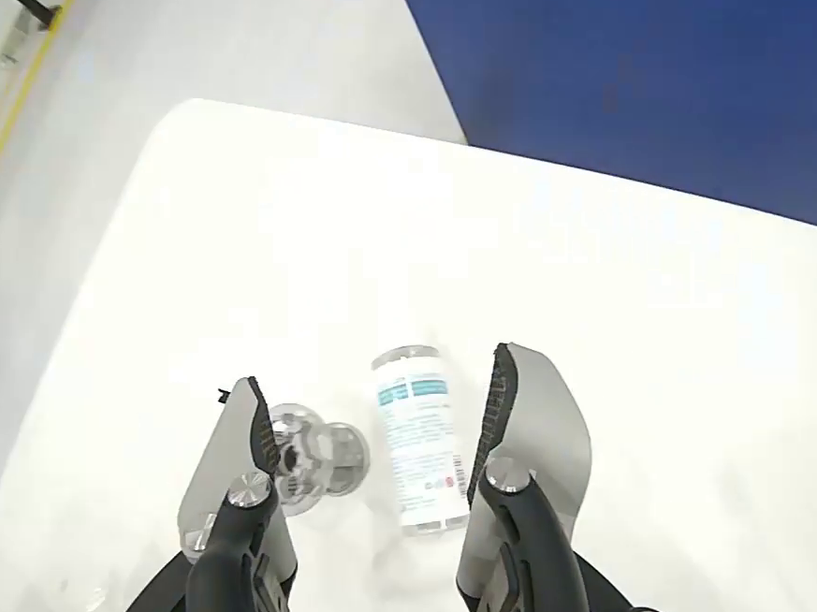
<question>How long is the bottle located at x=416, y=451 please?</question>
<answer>Approximately 9.0 centimeters.</answer>
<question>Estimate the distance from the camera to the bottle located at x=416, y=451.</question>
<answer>Approximately 21.8 centimeters.</answer>
